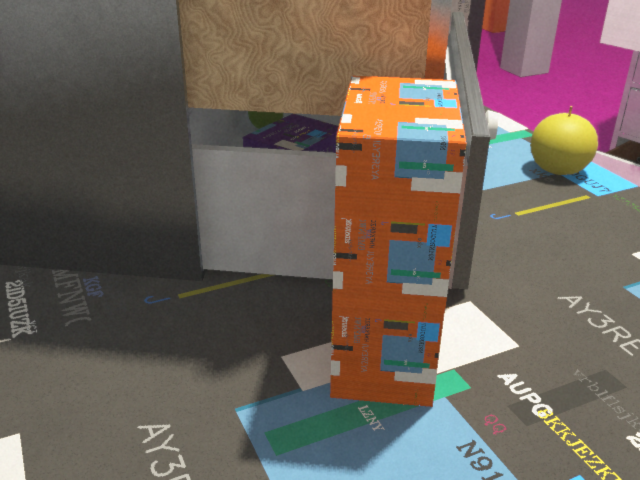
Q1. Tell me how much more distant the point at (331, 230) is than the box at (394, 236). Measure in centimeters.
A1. My estimate is 15 cm.

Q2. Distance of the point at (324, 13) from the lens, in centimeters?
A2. Somewhere near 43 cm.

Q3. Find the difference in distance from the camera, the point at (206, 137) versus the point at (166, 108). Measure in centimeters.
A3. The point at (206, 137) is 20 cm farther back.

